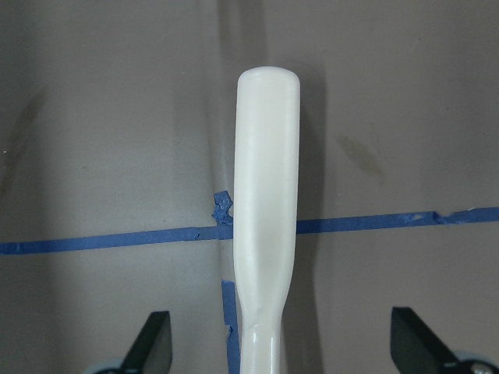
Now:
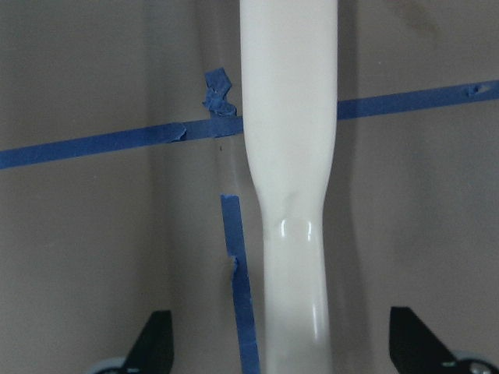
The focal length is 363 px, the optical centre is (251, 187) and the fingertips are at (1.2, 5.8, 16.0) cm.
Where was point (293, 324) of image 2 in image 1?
out of view
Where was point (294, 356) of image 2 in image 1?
out of view
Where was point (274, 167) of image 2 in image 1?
[252, 286]
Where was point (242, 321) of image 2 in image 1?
[233, 372]
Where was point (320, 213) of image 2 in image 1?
[279, 321]
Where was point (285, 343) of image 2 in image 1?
out of view
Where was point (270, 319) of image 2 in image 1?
out of view
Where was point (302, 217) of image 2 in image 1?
[266, 325]
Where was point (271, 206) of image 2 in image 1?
[247, 314]
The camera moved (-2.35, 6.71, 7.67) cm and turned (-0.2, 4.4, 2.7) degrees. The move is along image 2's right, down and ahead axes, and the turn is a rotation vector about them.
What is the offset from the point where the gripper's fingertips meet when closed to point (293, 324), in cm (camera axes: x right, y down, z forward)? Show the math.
Same point in image 1: out of view, so can't triangulate
Depth ≈ 14.8 cm
Right of the camera = (x - centre x) × depth / focal length = (293 - 251) × 14.8 / 363 = 1.7 cm
Down from the camera = (y - centre y) × depth / focal length = (324 - 187) × 14.8 / 363 = 5.6 cm
Offset = (right, down, depth) - fingertips = (1.7, 5.6, 14.8) - (1.2, 5.8, 16.0) = (0.5, -0.2, -1.2) cm
Between the fingers? yes
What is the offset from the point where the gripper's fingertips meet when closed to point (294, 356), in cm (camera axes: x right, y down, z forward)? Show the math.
Same point in image 1: out of view, so can't triangulate
Depth ≈ 14.9 cm
Right of the camera = (x - centre x) × depth / focal length = (294 - 251) × 14.9 / 363 = 1.8 cm
Down from the camera = (y - centre y) × depth / focal length = (356 - 187) × 14.9 / 363 = 6.9 cm
Offset = (right, down, depth) - fingertips = (1.8, 6.9, 14.9) - (1.2, 5.8, 16.0) = (0.6, 1.1, -1.1) cm
Between the fingers? maybe
